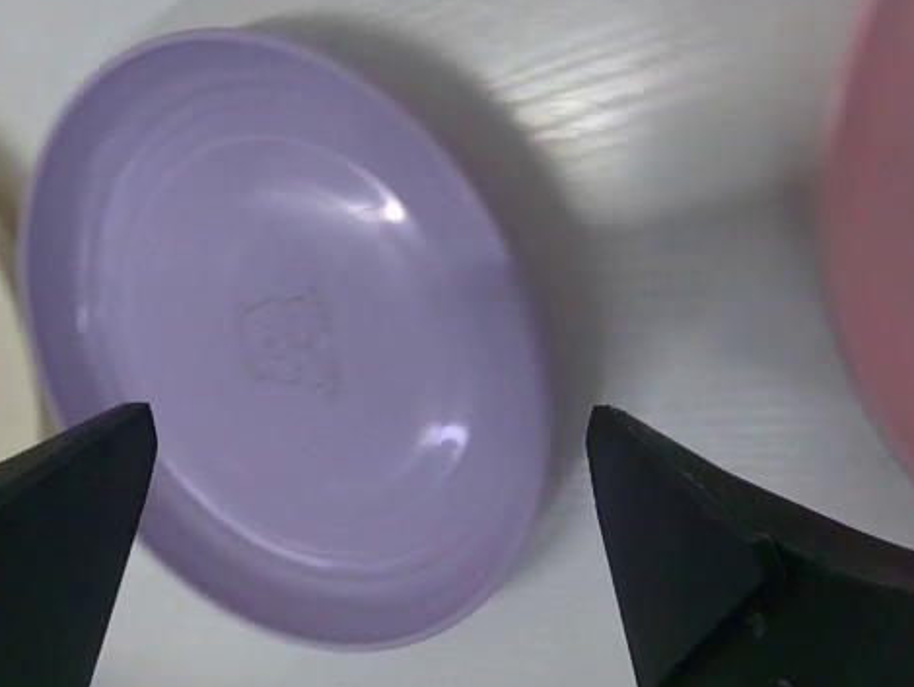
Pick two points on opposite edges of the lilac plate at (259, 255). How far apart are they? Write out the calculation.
True span ≈ 20.0 cm
Edge pixels: (104, 69), (476, 606)
Apparent span = √((476 - 104)² + (606 - 69)²) = 653 px
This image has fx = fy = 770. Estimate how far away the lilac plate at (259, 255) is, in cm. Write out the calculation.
Depth = focal length × true span / apparent span = 770 × 20.0 / 653 = 23.6 cm
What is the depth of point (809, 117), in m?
0.164
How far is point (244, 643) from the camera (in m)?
0.318
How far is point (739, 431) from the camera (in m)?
0.192
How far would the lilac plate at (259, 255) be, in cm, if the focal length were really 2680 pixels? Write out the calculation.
Depth = focal length × true span / apparent span = 2680 × 20.0 / 653 = 82.1 cm
